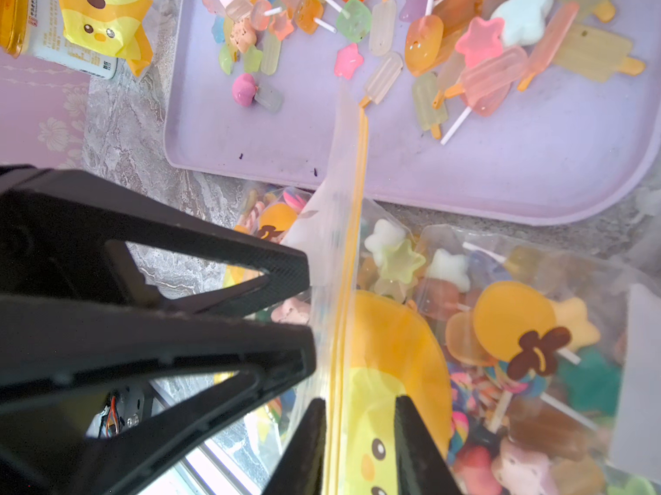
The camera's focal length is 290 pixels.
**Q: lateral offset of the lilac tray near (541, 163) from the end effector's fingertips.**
0.083 m right

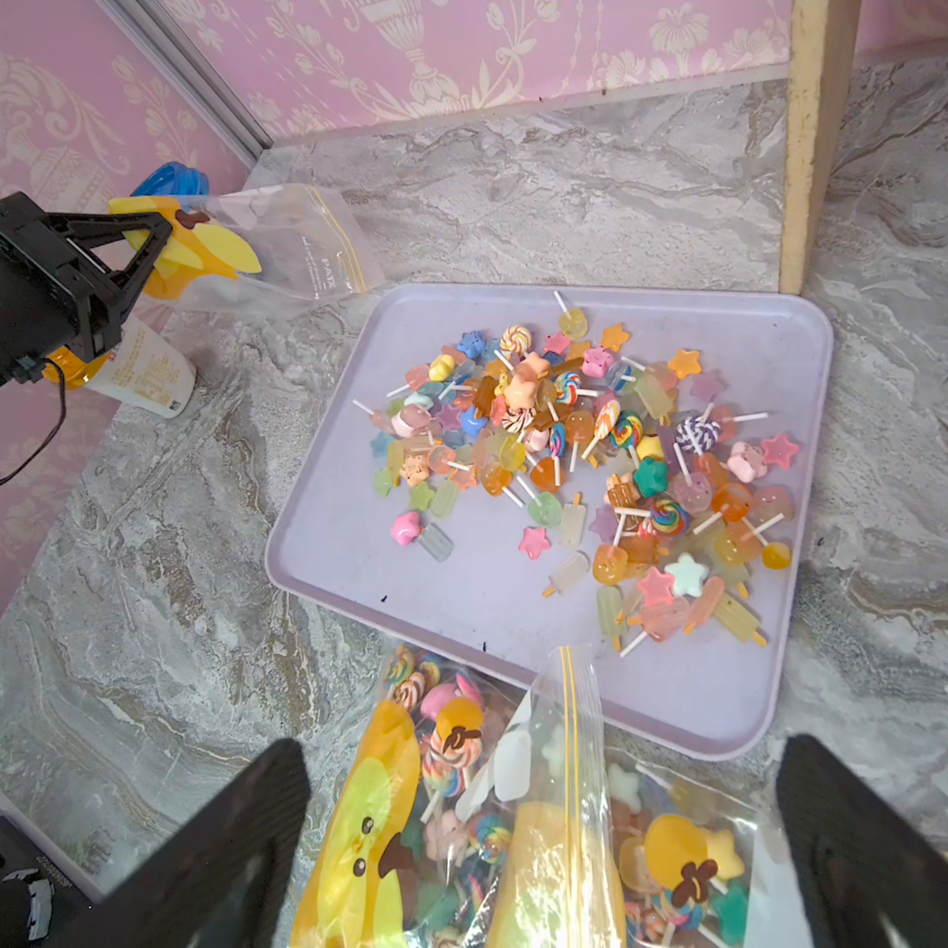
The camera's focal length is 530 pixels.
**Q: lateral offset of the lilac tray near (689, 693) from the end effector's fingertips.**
0.084 m right

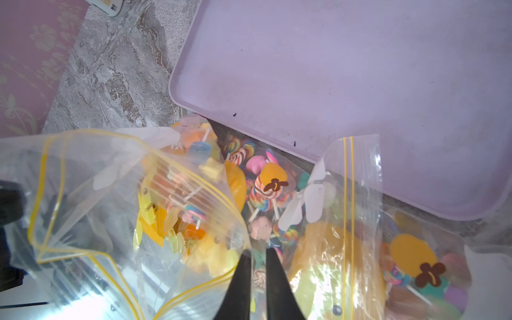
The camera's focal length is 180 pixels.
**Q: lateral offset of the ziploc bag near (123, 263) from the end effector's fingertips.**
0.205 m left

